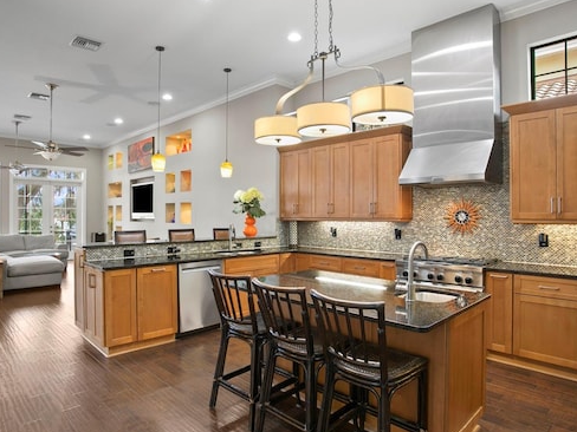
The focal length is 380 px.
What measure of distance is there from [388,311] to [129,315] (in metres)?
2.85

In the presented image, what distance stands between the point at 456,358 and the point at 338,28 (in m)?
3.66

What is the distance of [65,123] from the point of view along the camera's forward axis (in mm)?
8633

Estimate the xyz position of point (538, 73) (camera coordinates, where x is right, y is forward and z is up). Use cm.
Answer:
(257, 388, 147)

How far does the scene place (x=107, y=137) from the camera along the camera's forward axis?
10204 mm

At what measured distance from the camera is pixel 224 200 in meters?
6.78

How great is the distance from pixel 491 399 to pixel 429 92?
3.12m

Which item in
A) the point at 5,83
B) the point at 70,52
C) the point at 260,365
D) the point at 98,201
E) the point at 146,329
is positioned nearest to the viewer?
the point at 260,365

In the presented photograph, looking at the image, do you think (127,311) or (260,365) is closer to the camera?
(260,365)

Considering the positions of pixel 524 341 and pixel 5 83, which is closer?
pixel 524 341

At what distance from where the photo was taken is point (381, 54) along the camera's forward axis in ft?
16.3

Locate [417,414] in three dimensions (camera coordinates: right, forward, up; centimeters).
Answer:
(71, 212, -110)

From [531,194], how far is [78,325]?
5.03m

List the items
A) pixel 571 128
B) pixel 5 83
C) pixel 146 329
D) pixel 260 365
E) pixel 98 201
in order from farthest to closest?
pixel 98 201
pixel 5 83
pixel 146 329
pixel 571 128
pixel 260 365

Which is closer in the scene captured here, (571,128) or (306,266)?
(571,128)

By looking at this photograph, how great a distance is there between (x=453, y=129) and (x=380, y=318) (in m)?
3.03

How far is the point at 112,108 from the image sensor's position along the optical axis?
24.4ft

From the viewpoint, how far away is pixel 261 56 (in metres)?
5.05

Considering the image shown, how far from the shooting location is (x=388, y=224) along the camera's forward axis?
5077mm

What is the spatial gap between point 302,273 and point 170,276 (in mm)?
1651

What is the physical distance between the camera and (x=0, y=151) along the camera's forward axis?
31.3 ft

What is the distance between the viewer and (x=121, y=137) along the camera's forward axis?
401 inches

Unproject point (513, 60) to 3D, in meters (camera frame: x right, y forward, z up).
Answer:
(2.36, 3.94, 1.63)
